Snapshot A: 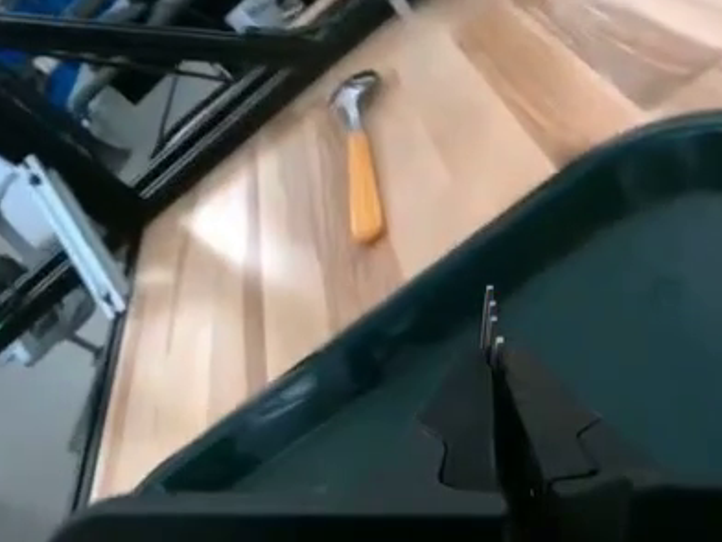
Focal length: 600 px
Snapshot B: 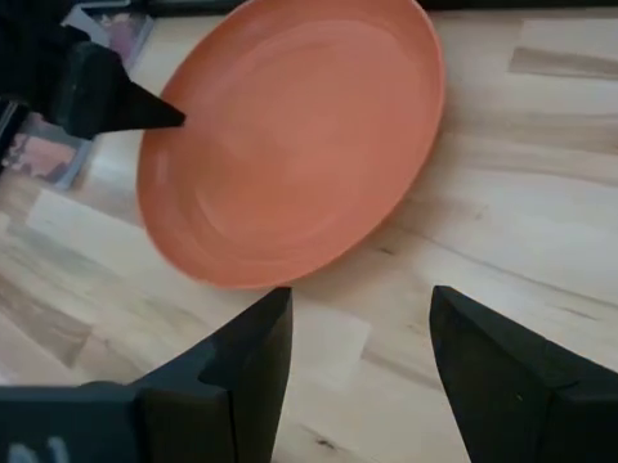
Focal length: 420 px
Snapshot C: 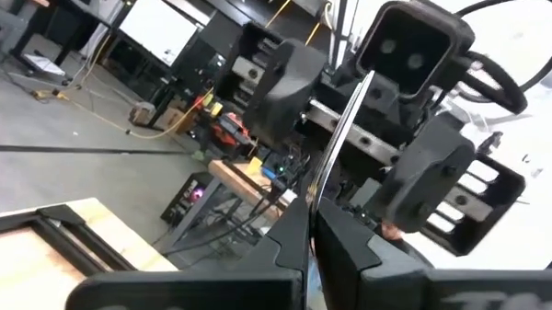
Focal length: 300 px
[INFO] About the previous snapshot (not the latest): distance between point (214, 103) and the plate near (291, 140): 0.09 metres
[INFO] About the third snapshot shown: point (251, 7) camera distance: 4.73 metres
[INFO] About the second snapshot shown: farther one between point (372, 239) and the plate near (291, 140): The plate near (291, 140)
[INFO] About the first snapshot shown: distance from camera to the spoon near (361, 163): 0.37 metres
